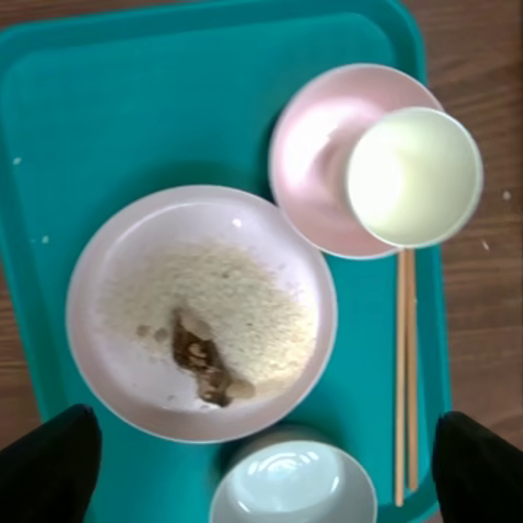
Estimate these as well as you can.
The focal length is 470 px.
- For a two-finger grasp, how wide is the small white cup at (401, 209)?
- Maybe 3.0 in.
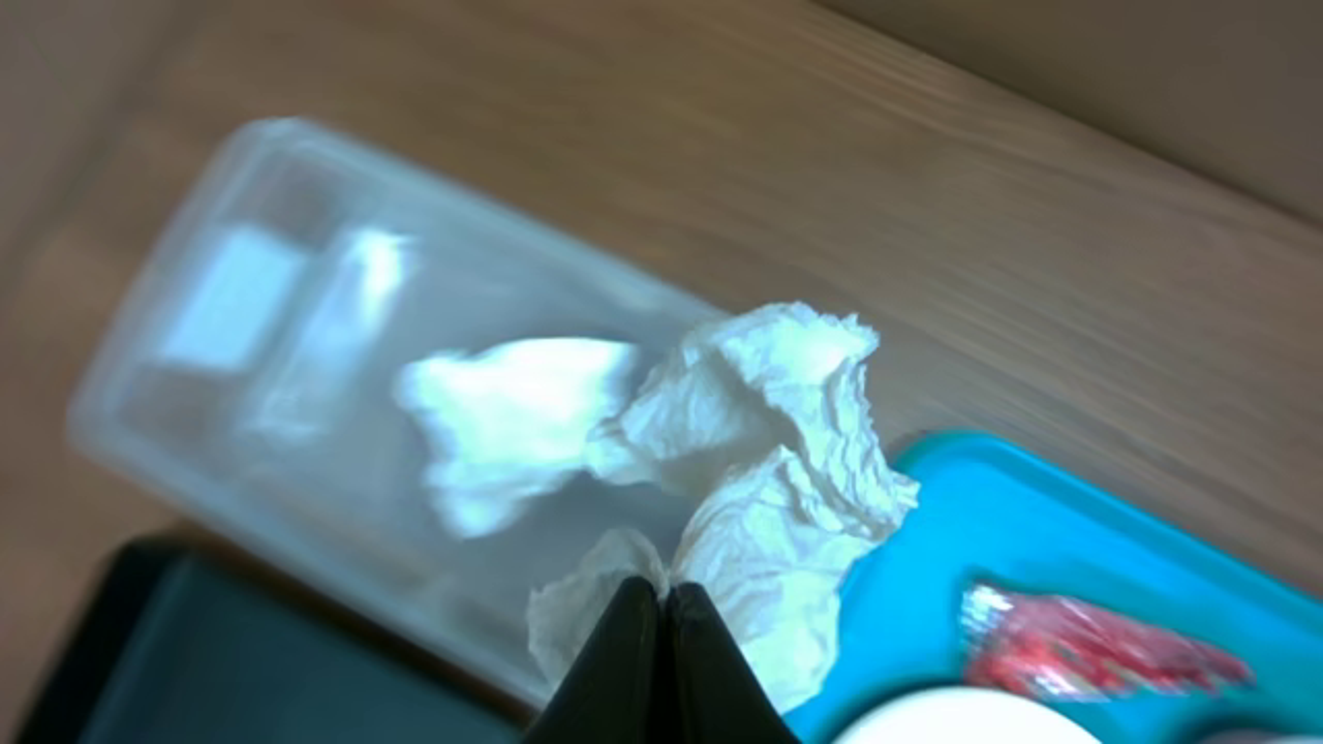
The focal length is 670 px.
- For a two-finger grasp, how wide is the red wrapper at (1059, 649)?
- Maybe 1.8 in.
